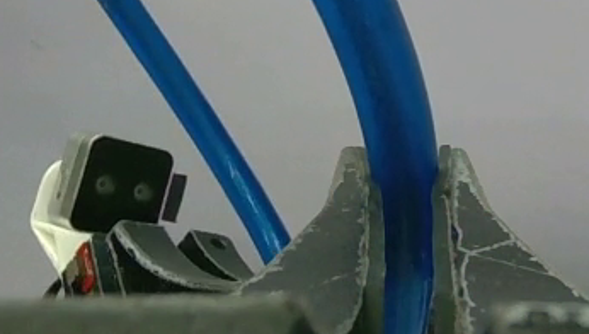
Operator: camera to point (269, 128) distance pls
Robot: 63.7 cm
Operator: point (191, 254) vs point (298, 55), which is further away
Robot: point (298, 55)
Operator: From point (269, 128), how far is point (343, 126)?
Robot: 6.2 cm
